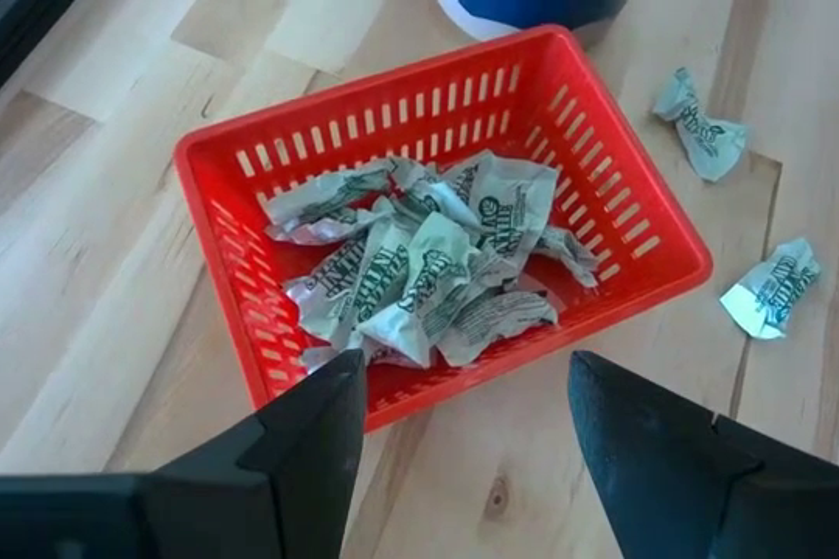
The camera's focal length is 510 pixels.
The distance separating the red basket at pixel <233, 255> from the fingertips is 10 centimeters.
